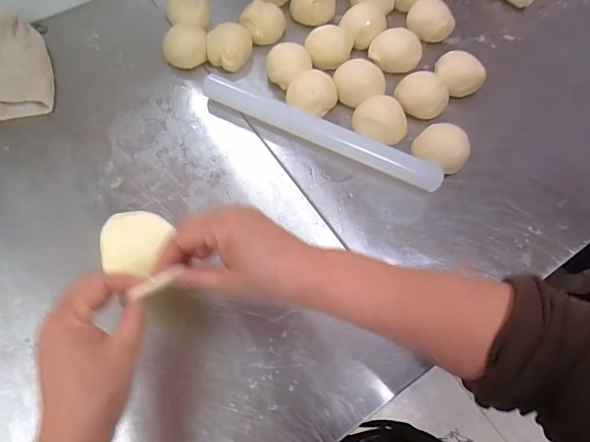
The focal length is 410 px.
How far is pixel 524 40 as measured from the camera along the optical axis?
599 mm

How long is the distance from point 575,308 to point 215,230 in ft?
0.809

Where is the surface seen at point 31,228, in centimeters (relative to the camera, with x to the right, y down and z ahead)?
(-29.9, 0.9, 46.3)

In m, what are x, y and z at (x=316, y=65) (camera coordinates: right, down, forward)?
(0.029, -0.214, 0.560)

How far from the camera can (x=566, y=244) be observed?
461 millimetres

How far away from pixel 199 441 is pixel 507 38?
2.171 ft

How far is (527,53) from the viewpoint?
0.585 m

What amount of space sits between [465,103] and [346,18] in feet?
0.674

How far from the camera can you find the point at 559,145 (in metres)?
0.534

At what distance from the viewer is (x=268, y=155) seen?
0.512 meters

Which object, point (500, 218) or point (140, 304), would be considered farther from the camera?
point (500, 218)

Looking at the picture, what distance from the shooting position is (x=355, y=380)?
1.305 ft

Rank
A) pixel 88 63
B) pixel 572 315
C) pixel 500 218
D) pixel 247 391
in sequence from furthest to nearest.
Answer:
pixel 88 63 > pixel 500 218 > pixel 247 391 > pixel 572 315

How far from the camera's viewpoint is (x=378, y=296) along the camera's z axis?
0.292 metres

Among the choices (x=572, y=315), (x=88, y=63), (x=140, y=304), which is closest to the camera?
(x=572, y=315)

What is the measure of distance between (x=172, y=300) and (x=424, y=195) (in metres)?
0.310

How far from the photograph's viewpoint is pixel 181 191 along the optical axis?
48.7 cm

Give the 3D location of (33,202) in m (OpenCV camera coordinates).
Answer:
(-0.307, -0.022, 0.479)

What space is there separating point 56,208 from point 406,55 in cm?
48.2

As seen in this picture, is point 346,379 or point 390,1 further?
point 390,1

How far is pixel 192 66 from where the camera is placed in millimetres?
567

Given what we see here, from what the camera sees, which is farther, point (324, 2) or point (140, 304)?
point (324, 2)

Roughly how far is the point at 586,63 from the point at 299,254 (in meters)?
0.571
